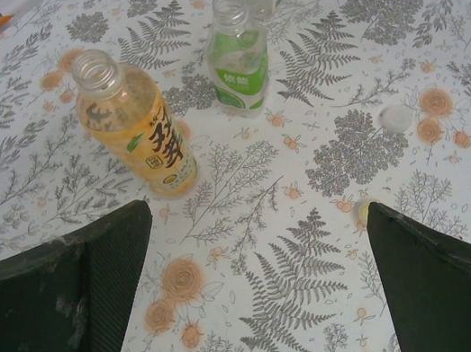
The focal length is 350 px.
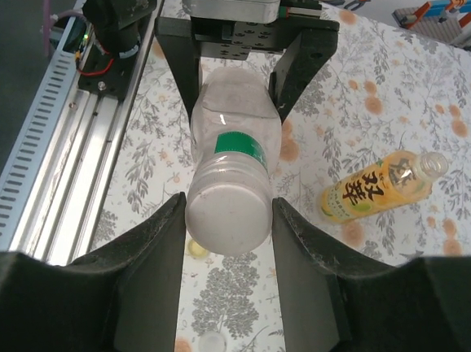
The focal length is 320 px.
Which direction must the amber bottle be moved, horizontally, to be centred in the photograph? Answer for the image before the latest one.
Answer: Right.
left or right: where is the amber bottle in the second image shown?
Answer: Right.
